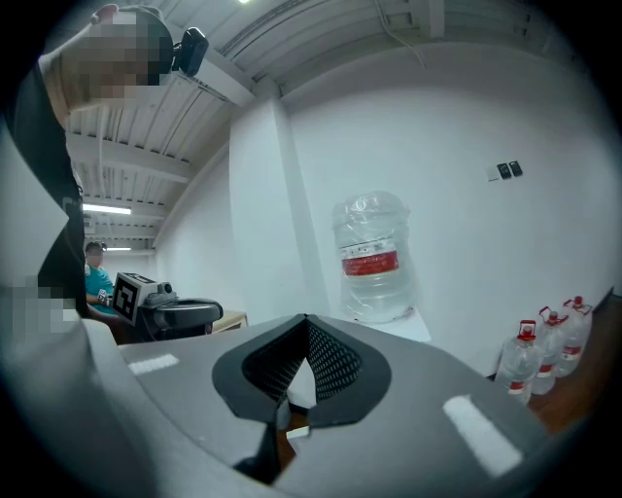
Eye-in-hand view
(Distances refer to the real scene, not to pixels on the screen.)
The vector from the spot at pixel 284,129 to the spot at pixel 234,227 has a length of 80.2 centimetres.
The vector from the spot at pixel 364,143 to the spot at pixel 183,183 has a length of 249.5 centimetres.
The vector from the spot at pixel 282,261 to the spot at pixel 207,202 has a length of 148.5 centimetres.
Depth-wise, the spot at pixel 207,202 exceeds the spot at pixel 364,143 by 74.8 centimetres.
The scene depth at the spot at pixel 183,183 is 172.1 centimetres.
